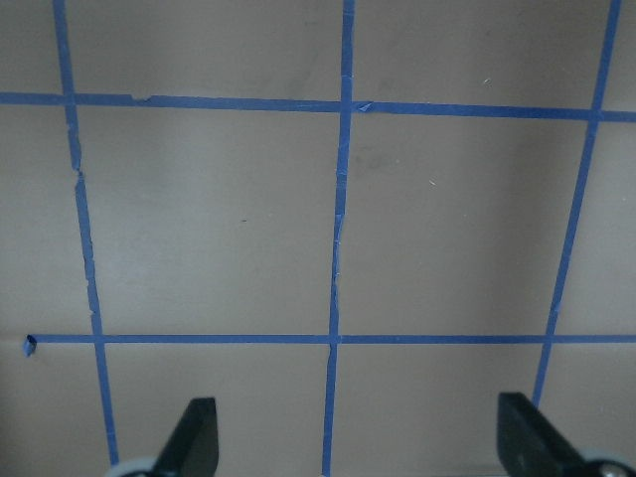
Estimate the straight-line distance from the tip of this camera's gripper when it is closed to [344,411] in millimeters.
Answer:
385

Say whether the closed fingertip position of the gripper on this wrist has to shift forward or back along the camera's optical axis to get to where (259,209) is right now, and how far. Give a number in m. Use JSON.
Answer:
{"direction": "forward", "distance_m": 0.284}

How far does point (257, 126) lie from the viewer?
0.420 meters

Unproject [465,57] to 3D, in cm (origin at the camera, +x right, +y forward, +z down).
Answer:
(13.0, 41.1, -16.3)

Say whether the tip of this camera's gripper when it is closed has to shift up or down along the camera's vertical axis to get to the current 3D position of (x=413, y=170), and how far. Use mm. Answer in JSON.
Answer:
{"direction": "up", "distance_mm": 124}

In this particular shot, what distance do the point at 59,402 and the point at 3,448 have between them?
0.306 feet

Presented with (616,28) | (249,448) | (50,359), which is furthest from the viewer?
(249,448)

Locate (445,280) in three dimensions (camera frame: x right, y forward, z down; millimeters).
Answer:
(130, 477, 42)

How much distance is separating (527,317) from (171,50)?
44.0 cm

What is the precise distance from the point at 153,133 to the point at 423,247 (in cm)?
28.0

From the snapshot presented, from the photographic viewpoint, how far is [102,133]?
0.414 meters

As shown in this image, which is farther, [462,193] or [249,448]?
[249,448]

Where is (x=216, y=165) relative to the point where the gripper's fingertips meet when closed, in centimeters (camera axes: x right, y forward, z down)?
(-10.8, 26.8, -12.7)

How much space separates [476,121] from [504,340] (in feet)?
0.781

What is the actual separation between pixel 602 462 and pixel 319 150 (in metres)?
0.357

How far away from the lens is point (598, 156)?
445 mm

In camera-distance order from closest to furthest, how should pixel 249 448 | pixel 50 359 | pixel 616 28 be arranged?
pixel 616 28, pixel 50 359, pixel 249 448

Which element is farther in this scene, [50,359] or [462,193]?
[50,359]

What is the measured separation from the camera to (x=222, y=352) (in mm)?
489

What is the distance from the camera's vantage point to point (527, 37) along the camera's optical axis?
1.341 feet

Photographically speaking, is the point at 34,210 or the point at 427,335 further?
the point at 427,335

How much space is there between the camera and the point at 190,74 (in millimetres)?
403

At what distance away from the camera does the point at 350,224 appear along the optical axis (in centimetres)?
45.4

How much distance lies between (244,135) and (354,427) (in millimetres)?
345

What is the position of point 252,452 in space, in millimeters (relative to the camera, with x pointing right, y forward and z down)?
(-77, 531, 245)

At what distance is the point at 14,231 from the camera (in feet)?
1.433

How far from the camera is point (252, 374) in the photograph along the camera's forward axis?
0.499 m
